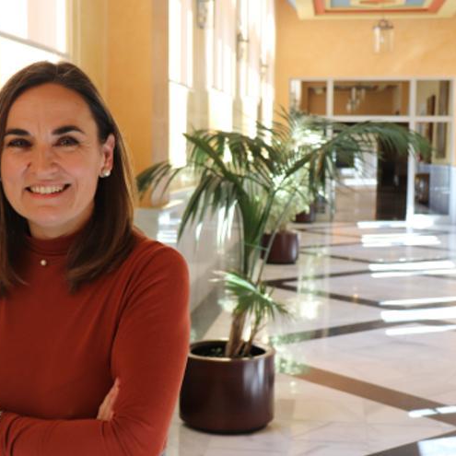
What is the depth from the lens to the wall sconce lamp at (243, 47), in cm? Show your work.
Edges: (241, 32), (240, 59)
Real size parallel to the image plane ≈ 35.3 cm
Size in pixels = √((241 − 240)² + (59 − 32)²) = 27 px
Focal length ≈ 890 px
Distance = focal length × real size / size in pixels = 890 × 35.3 / 27 = 1163.6 cm
